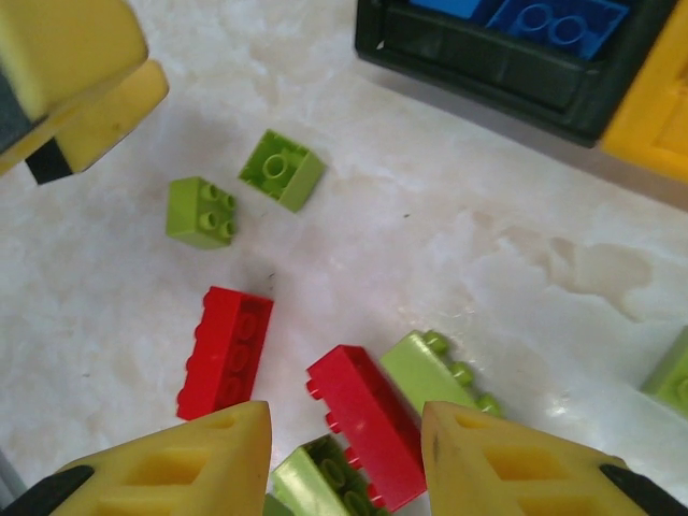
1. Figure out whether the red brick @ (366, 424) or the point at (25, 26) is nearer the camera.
The point at (25, 26)
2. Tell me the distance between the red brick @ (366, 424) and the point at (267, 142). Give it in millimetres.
149 millimeters
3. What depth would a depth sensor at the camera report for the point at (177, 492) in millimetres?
58 millimeters
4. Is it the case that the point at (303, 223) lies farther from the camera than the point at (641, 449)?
Yes
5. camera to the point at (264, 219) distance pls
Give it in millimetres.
240 millimeters
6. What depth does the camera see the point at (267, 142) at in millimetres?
224 millimeters
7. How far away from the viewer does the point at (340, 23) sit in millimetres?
252 millimeters
